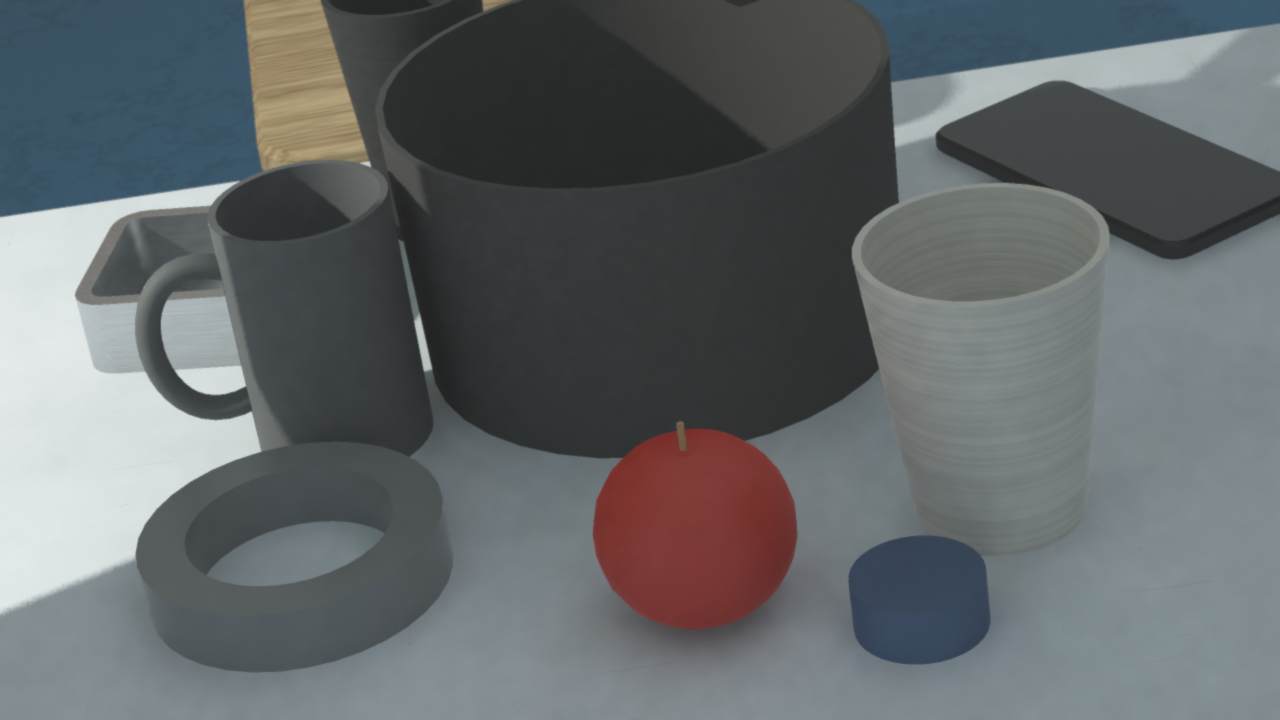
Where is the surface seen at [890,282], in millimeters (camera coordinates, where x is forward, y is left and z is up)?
(994, -87, 27)

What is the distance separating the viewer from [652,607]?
953mm

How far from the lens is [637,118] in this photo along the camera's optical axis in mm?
1216

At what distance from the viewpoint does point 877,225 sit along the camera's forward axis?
3.230 ft

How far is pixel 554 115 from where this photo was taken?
1.206 metres

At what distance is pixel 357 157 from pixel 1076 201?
1292 millimetres

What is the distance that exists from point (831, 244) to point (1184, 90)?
0.297m

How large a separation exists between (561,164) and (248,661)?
315mm

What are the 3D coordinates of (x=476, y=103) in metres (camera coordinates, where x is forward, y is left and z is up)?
(1.181, 0.068, 0.106)

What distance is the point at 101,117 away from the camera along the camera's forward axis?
3.468 m

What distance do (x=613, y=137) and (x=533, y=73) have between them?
1.91 inches

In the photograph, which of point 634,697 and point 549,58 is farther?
point 549,58

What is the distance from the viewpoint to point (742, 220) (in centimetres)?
103.1

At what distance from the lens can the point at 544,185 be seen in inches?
47.90

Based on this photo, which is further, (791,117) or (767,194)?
(791,117)

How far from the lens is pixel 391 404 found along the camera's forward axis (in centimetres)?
108.4

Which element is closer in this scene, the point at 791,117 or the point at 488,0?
the point at 791,117
